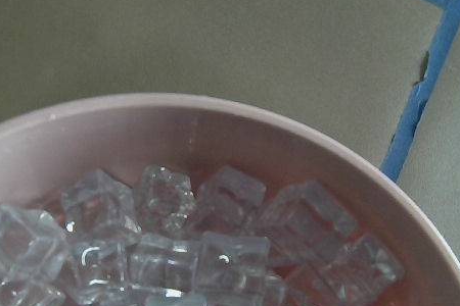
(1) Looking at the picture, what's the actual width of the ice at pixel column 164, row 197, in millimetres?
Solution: About 24 millimetres.
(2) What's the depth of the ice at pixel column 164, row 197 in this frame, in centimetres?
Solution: About 18.1 centimetres.
